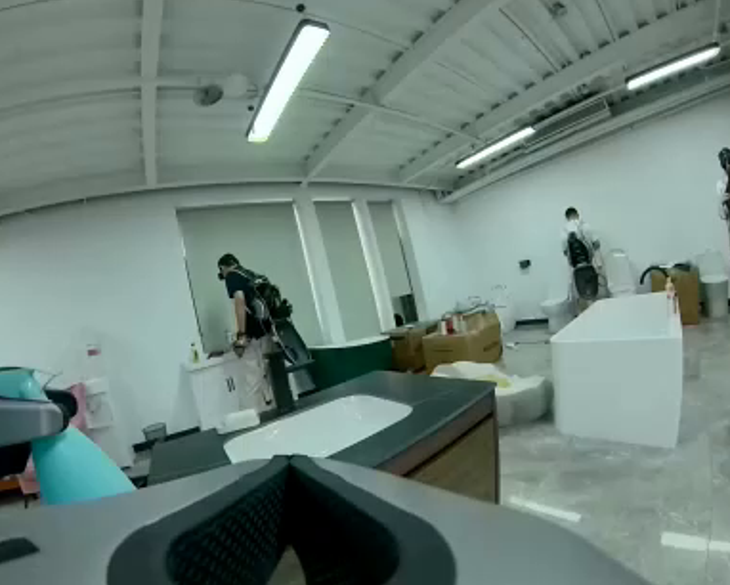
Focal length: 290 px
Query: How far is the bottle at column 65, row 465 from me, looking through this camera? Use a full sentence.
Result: The distance from the camera to the bottle at column 65, row 465 comes out to 0.4ft.
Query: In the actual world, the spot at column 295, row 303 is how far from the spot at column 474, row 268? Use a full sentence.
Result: The real-world distance between the spot at column 295, row 303 and the spot at column 474, row 268 is approximately 12.1ft.
